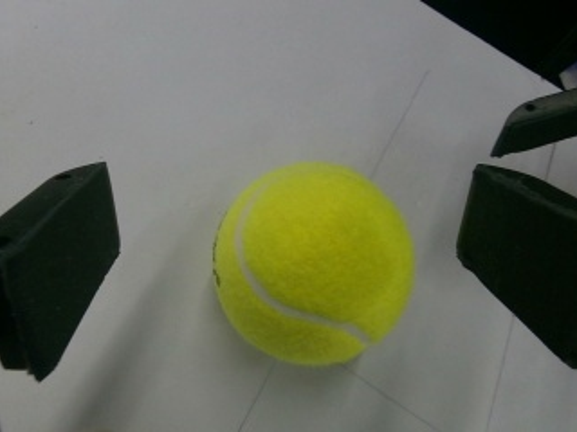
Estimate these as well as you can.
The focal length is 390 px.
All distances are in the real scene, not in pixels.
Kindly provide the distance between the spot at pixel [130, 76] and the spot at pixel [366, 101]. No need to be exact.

~13cm

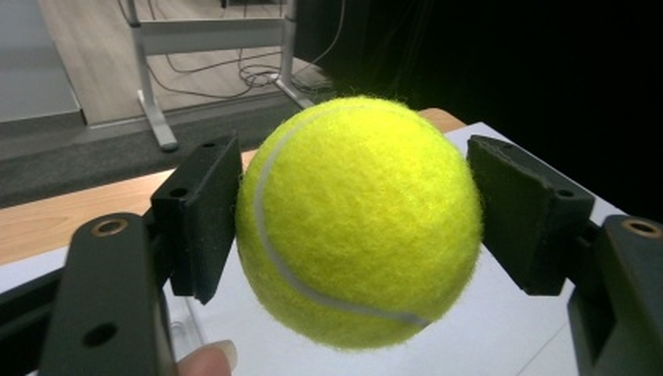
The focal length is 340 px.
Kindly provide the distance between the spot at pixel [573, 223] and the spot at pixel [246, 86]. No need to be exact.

~224cm

